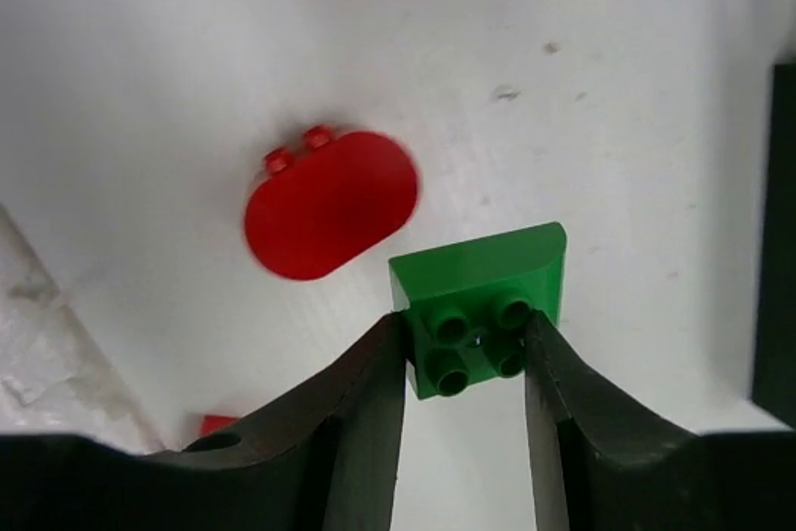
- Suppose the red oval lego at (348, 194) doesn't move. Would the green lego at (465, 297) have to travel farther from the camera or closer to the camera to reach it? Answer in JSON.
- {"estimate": "farther"}
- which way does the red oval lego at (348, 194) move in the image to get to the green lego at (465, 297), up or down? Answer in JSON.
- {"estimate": "down"}
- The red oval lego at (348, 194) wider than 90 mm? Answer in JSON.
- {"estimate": false}
